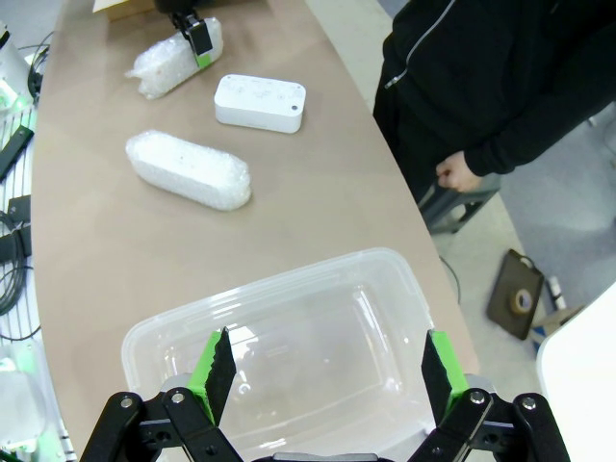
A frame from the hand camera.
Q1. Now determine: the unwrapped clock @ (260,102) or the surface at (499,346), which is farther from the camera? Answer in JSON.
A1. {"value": "surface at (499,346)"}

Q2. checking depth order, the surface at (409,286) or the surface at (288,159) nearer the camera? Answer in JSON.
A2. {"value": "surface at (409,286)"}

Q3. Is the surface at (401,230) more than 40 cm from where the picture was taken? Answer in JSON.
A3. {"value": true}

